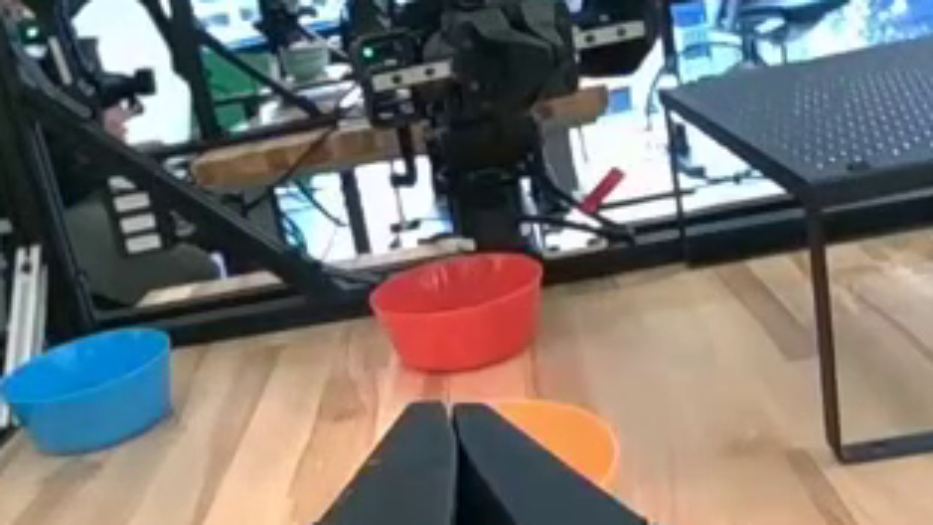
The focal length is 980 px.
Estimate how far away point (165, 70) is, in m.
2.306
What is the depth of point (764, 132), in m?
0.507
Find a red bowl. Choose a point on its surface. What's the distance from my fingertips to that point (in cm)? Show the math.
Where the fingertips would meet: pixel (470, 454), depth ≈ 10.9 cm
Red bowl: pixel (490, 320), depth ≈ 62.5 cm
Forward = object depth - fingertip depth = 62.5 - 10.9 = 51.6 cm
Right of the fingertips ≈ 6.3 cm
Down from the fingertips ≈ 0.2 cm
Total distance = √(forward² + right² + down²) = √(51.6² + 6.3² + 0.2²) = 52.0 cm
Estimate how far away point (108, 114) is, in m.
2.109
